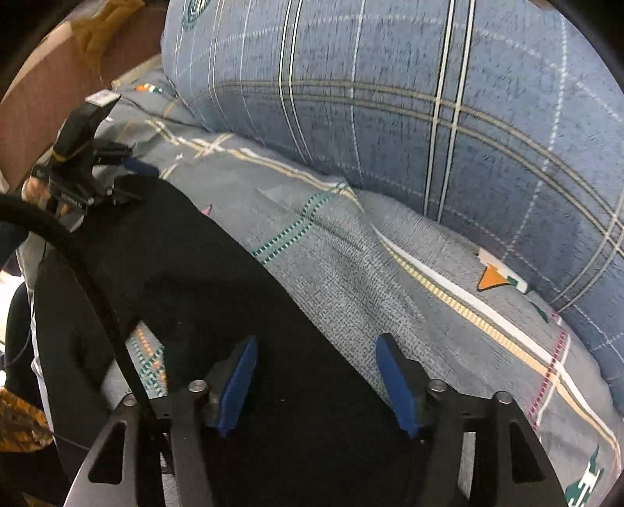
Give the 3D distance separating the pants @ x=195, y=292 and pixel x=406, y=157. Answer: 165 millimeters.
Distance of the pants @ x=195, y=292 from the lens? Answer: 137 millimeters.
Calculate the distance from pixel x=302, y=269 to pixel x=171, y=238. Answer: 108 millimeters.
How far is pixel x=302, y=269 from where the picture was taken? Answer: 141 millimeters.
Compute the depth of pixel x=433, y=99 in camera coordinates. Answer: 105 millimeters.
